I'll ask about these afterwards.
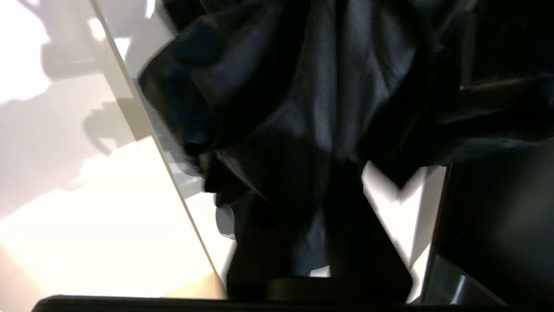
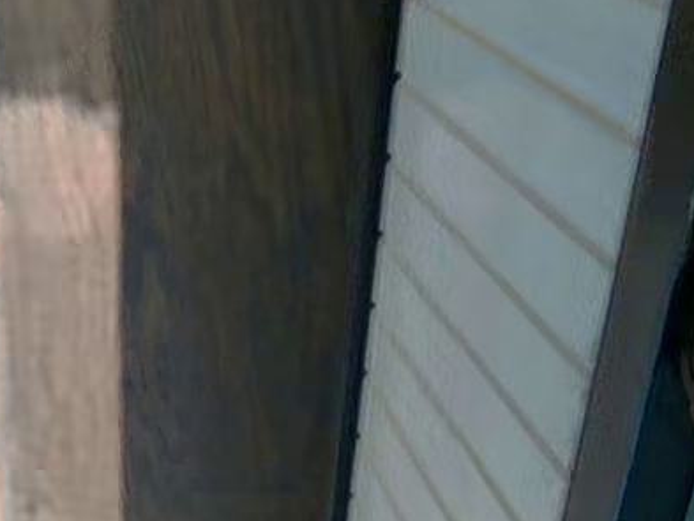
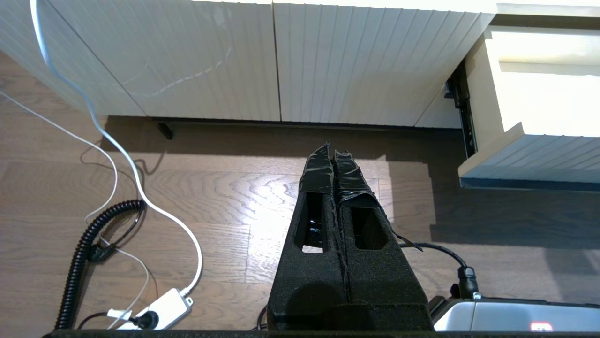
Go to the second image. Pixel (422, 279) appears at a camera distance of 10.6 in.
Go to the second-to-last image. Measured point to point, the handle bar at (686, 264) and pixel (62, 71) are 10.8 in apart.
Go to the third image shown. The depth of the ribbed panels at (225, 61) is 19.9 in.
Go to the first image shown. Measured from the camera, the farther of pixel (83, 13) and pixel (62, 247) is pixel (62, 247).
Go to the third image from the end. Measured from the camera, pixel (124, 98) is 10.0 in away.
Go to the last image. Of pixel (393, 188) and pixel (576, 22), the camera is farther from pixel (393, 188).
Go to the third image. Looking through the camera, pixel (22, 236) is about 28.6 in away.
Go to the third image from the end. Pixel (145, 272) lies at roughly 13.9 in from the camera.
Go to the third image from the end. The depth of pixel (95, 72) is 9.2 in.
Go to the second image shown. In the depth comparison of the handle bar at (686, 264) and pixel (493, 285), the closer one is the handle bar at (686, 264).
